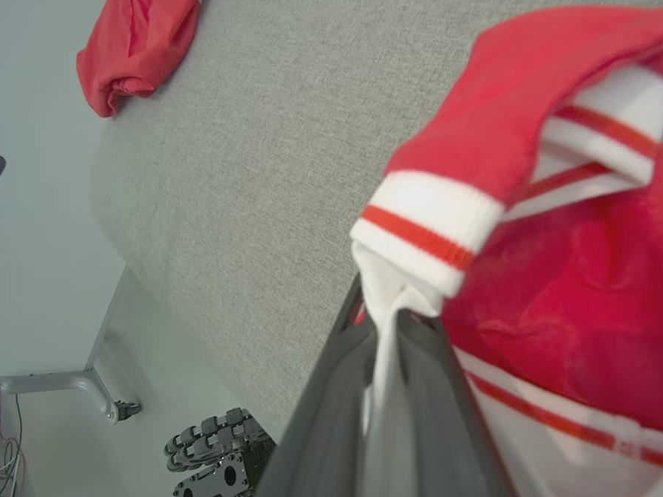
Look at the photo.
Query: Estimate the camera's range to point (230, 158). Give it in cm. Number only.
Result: 28.4
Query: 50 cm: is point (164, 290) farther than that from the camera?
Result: No
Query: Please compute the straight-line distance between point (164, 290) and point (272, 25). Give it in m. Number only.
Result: 0.242
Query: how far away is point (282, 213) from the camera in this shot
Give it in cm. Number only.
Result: 23.6
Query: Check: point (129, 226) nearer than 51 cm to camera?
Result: Yes
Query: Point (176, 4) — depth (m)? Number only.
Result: 0.342
